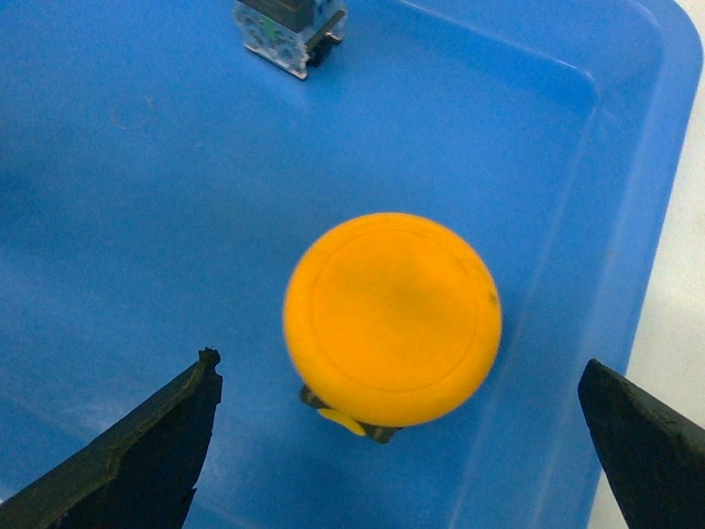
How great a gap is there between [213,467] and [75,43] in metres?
0.188

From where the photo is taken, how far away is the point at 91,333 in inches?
5.72

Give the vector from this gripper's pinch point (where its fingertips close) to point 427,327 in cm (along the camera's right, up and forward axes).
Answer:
(0.3, 1.3, -2.3)

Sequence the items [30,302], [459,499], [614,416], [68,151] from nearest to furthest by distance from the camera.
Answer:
[614,416], [459,499], [30,302], [68,151]

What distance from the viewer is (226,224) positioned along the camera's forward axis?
162mm

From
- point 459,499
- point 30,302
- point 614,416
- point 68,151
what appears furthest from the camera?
point 68,151

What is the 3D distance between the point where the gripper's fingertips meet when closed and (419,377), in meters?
0.027

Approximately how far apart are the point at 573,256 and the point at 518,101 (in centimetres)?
8.0

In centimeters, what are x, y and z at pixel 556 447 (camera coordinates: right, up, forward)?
(5.1, -4.6, 11.3)

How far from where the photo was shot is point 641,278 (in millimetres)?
130

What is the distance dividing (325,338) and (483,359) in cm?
2.8

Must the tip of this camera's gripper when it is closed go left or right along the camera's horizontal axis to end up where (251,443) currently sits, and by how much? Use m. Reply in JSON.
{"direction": "left", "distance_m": 0.042}

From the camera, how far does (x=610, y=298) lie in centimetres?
12.8

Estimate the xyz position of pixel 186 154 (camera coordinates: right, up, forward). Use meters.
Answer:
(-0.068, 0.046, 0.172)

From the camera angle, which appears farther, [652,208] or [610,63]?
[610,63]

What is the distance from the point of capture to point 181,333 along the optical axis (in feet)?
0.480

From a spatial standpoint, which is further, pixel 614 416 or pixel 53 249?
pixel 53 249

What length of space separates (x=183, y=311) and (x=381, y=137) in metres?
0.102

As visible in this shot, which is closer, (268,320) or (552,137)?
(268,320)

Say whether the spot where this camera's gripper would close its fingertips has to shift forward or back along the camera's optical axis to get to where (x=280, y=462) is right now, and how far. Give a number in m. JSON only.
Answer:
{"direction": "forward", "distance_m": 0.032}

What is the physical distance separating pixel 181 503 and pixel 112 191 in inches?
4.96

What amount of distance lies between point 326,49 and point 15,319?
156mm

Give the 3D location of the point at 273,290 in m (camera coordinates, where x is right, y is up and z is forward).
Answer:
(-0.030, -0.006, 0.153)

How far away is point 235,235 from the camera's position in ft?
0.525

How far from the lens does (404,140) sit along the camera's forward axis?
17.8cm

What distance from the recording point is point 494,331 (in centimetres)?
8.0

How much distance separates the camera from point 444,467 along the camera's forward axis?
0.134 m
